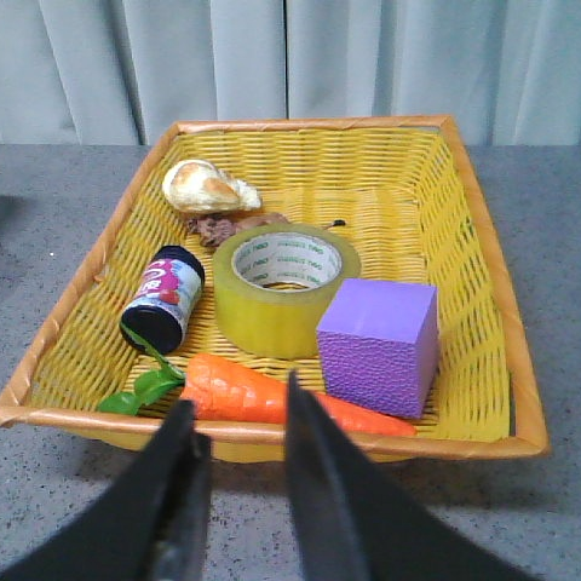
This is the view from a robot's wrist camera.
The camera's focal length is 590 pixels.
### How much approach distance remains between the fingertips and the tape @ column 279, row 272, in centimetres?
Approximately 36.7 cm.

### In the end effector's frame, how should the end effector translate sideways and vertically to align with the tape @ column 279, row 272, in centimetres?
Right by 3.2 cm and down by 10.0 cm.

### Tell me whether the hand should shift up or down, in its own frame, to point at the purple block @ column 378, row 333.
Down.

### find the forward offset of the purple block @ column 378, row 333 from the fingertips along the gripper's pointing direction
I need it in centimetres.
Approximately 21.3 cm.

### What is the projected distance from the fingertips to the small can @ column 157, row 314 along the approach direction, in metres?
Approximately 0.281 m.

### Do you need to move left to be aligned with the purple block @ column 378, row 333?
No.

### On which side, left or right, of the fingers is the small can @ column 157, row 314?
Left.

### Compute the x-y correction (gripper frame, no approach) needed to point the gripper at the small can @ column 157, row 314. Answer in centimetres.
Left by 5.8 cm and down by 9.9 cm.

